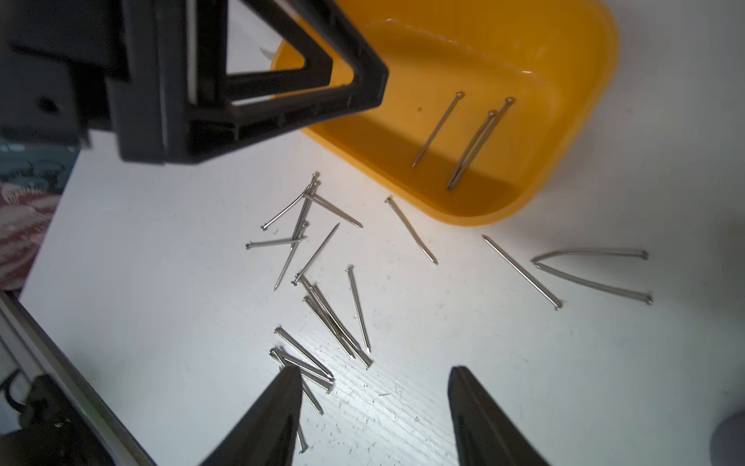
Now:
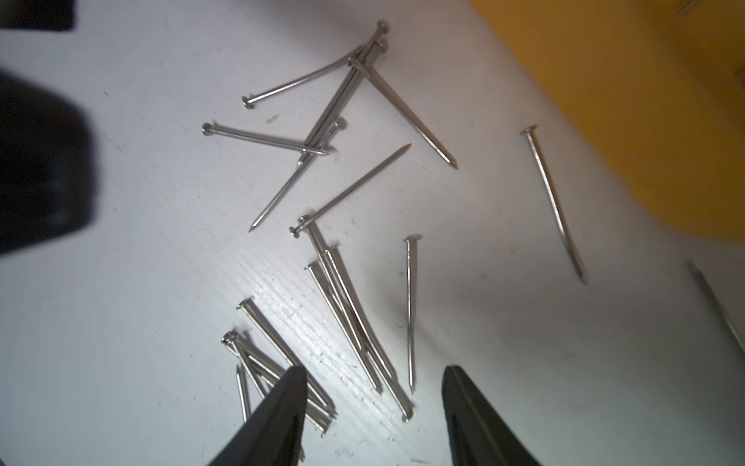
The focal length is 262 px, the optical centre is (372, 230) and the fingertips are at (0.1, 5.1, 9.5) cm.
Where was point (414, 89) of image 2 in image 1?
[334, 197]
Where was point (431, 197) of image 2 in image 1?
[354, 245]
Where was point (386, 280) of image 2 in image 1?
[343, 295]
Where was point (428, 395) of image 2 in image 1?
[379, 353]
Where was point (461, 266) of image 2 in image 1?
[376, 275]
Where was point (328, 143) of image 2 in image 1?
[302, 235]
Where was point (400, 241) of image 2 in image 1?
[345, 272]
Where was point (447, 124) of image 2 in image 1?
[353, 208]
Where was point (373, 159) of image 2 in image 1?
[324, 236]
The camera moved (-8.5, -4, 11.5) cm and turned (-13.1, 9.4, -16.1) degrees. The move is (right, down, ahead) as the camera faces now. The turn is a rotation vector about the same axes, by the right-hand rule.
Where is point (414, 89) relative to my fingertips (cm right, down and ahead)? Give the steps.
Match in image 1: (334, 197)
Lens distortion: small
Without the rotation = (334, 197) rotated by (13.1, -9.4, 16.1) degrees = (306, 115)
Disparity in x = 306 - 414 = -108 px
Pixels from centre = 306 - 372 = -66 px
Depth = (focal length * move right - pixels from centre * move ahead) / disparity = (262 * (-8.5) - (-66) * 11.5) / (-108) = (-2227 - (-759)) / (-108) = -1468 / (-108) = 13.6 cm
Right of the camera ~ 2.1 cm
Down from the camera ~ -6.8 cm
Offset = (right, down, depth) - fingertips = (2.1, -6.8, 13.6) - (0.1, 5.1, 9.5) = (2.0, -11.9, 4.1) cm
Between the fingers? no
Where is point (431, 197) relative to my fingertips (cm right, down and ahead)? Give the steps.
Match in image 1: (354, 245)
Lens distortion: small
Without the rotation = (354, 245) rotated by (13.1, -9.4, 16.1) degrees = (315, 173)
Disparity in x = 315 - 431 = -116 px
Pixels from centre = 315 - 372 = -57 px
Depth = (focal length * move right - pixels from centre * move ahead) / disparity = (262 * (-8.5) - (-57) * 11.5) / (-116) = (-2227 - (-655.5)) / (-116) = -1571.5 / (-116) = 13.5 cm
Right of the camera = (x - centre x) * depth / focal length = (431 - 372) * 13.5 / 262 = 3.0 cm
Down from the camera = (y - centre y) * depth / focal length = (197 - 230) * 13.5 / 262 = -1.7 cm
Offset = (right, down, depth) - fingertips = (3.0, -1.7, 13.5) - (0.1, 5.1, 9.5) = (2.9, -6.8, 4.0) cm
Between the fingers? no
